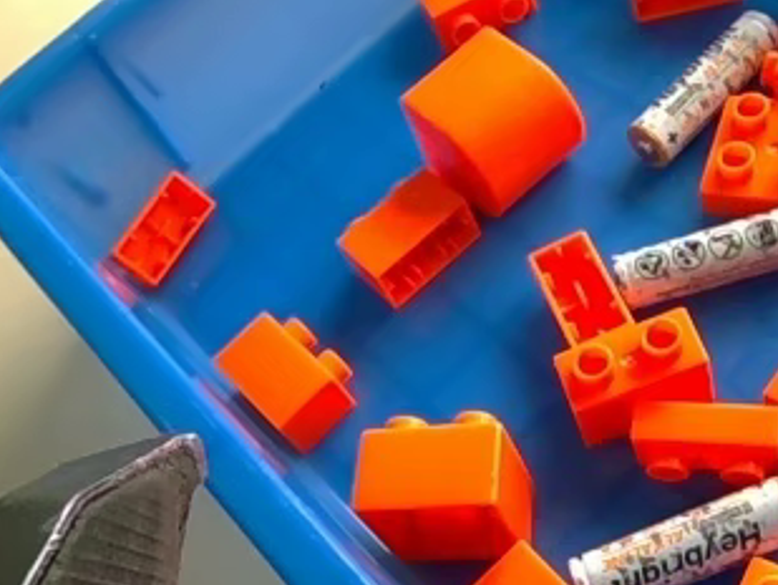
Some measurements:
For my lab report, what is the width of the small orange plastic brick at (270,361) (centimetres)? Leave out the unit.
2.0
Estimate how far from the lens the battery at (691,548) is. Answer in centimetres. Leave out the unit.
18.8
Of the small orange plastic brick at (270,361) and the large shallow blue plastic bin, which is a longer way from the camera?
large shallow blue plastic bin
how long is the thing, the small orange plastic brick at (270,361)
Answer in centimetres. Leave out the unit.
3.3
